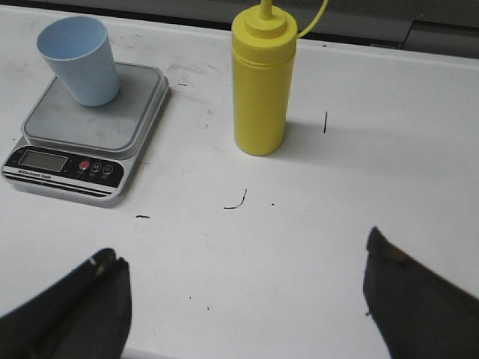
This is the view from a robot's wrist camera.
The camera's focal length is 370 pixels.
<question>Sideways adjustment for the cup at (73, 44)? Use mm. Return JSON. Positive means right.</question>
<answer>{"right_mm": -190}</answer>
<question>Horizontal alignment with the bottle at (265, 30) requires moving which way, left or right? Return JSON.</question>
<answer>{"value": "right"}</answer>
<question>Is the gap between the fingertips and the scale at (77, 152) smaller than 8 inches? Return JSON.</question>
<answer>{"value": false}</answer>
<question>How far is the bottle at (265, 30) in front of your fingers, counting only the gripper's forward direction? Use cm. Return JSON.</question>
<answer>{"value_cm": 24.3}</answer>
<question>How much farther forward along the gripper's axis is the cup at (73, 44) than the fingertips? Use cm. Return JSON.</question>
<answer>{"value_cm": 35.7}</answer>
